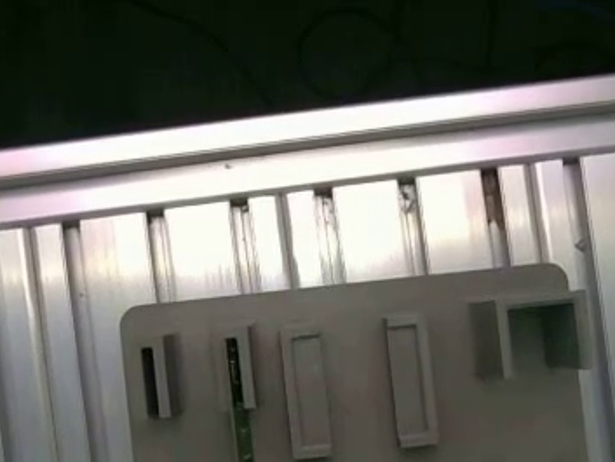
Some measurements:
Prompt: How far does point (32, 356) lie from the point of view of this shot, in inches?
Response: About 12.5in.

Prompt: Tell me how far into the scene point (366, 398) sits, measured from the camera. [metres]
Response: About 0.308m.

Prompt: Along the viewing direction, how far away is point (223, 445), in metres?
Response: About 0.304m.

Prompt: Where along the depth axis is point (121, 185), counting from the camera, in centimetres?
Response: About 33.1cm.

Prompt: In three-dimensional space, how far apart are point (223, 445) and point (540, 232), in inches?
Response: About 7.1in.

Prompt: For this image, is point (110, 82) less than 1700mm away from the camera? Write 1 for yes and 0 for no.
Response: 1

